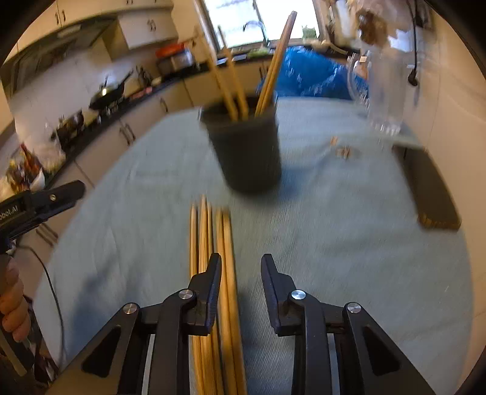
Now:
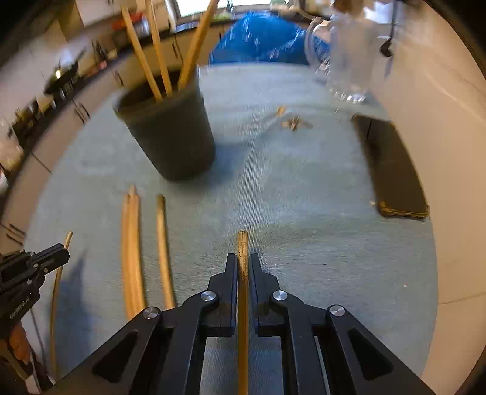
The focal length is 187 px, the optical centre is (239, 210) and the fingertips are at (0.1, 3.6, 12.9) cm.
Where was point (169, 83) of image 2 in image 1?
[245, 106]
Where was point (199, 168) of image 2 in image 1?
[269, 185]
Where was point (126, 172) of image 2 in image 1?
[189, 184]
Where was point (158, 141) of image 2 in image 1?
[237, 154]
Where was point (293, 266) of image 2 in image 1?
[354, 274]
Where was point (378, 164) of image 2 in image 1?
[417, 184]
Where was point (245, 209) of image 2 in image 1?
[313, 222]
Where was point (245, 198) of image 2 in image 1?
[312, 213]
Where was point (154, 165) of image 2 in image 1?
[227, 178]
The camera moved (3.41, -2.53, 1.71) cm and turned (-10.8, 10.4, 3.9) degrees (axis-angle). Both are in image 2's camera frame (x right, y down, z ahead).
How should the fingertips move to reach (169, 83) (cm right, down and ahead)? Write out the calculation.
Same point in image 1: (245, 106)
Lens distortion: too large to triangulate
Depth by eye ≈ 14.1 cm
Right of the camera ≈ -6.8 cm
Down from the camera ≈ -12.3 cm
Offset = (right, down, depth) - fingertips = (-6.8, -12.3, 14.1) - (0.1, 3.6, 12.9) = (-6.9, -15.9, 1.2) cm
Between the fingers? no
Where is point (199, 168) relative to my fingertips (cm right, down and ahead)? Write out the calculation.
Same point in image 1: (269, 185)
Lens distortion: small
With the camera's turn undone = (269, 185) rotated by (10.8, -10.4, -3.9) degrees = (232, 147)
Disparity in x = 232 - 199 = 33 px
Pixels from centre = 232 - 239 = -7 px
Depth = (focal length × move right - pixels from centre × move ahead) / disparity = (187 × 3.41 - (-7) × 1.71) / 33 = (637.67 - (-11.97)) / 33 = 649.64 / 33 = 19.7 cm
Right of the camera ≈ -4.3 cm
Down from the camera ≈ -4.6 cm
Offset = (right, down, depth) - fingertips = (-4.3, -4.6, 19.7) - (0.1, 3.6, 12.9) = (-4.4, -8.2, 6.8) cm
Between the fingers? no
